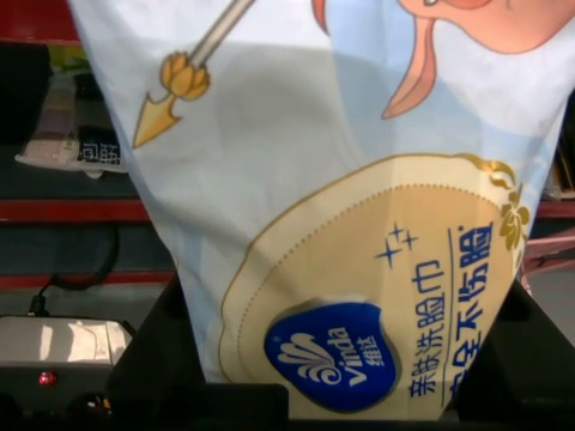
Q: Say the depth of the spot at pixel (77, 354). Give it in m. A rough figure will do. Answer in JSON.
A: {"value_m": 0.86}
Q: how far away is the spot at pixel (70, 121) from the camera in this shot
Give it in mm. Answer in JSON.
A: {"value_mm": 647}
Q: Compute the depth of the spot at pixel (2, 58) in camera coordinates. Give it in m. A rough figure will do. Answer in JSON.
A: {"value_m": 0.68}
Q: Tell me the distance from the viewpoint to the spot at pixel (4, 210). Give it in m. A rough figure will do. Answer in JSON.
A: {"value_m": 0.64}
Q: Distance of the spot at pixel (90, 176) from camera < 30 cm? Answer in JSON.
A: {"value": false}
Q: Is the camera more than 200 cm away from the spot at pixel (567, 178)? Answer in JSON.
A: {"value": false}
